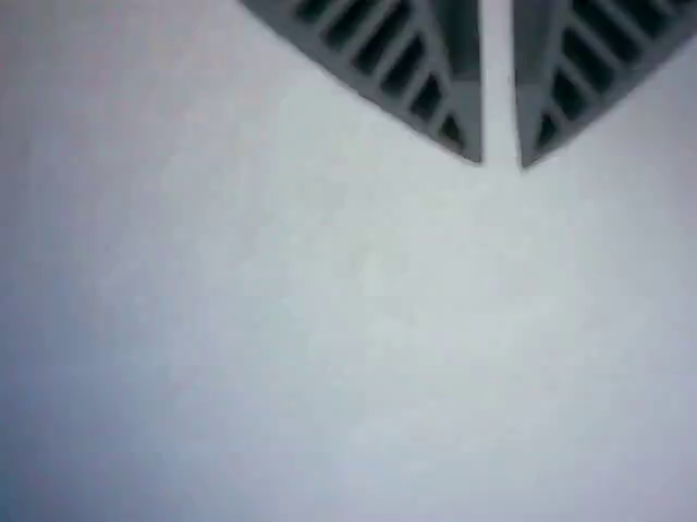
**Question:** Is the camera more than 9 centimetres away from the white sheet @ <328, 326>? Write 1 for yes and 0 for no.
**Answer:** 1

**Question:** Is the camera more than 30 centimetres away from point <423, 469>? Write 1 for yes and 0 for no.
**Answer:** 0

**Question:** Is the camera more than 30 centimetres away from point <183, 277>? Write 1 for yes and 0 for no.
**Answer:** 0

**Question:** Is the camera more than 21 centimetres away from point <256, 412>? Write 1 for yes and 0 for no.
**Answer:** 0

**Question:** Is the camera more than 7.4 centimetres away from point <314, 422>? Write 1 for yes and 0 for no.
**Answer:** 1

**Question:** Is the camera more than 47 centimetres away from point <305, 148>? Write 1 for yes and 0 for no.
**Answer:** 0

